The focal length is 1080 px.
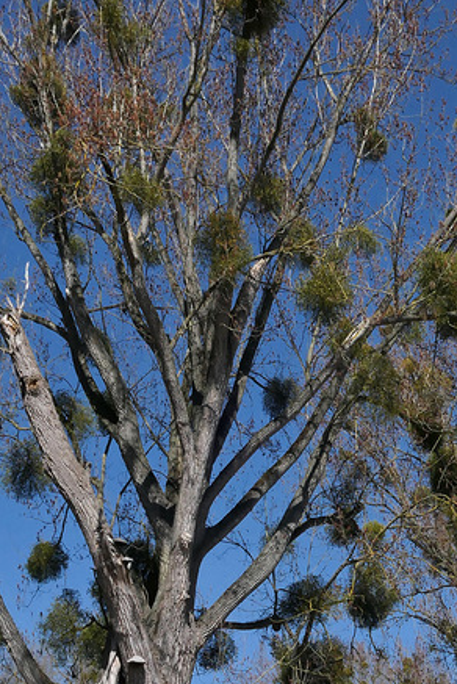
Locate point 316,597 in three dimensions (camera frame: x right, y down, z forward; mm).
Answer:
(1254, 3615, 15005)

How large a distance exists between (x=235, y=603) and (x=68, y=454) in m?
3.00

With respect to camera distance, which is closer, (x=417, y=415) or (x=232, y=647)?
(x=232, y=647)

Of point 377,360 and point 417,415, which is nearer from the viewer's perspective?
point 377,360

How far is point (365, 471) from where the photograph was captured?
16.3 metres

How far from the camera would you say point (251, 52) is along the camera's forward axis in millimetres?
15060

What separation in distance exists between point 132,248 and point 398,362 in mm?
6133

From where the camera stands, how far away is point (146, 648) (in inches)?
489

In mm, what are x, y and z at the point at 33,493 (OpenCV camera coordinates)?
(-2888, 2254, 15833)

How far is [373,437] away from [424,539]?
1.94m

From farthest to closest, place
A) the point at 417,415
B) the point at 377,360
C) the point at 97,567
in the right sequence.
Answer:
1. the point at 417,415
2. the point at 377,360
3. the point at 97,567

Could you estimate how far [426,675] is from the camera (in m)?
17.9

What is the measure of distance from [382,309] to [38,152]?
16.5 feet

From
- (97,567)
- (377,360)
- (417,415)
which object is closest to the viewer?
(97,567)

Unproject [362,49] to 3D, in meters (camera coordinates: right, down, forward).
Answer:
(1.91, -4.14, 15.76)

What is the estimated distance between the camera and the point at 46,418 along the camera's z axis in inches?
521

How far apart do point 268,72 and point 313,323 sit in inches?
146

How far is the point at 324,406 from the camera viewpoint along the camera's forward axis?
14.8 meters

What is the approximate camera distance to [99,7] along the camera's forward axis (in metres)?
15.0

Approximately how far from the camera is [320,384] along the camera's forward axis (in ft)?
48.4

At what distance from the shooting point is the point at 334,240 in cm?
1486

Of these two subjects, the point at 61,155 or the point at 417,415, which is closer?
the point at 61,155

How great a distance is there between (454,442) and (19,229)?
8335mm
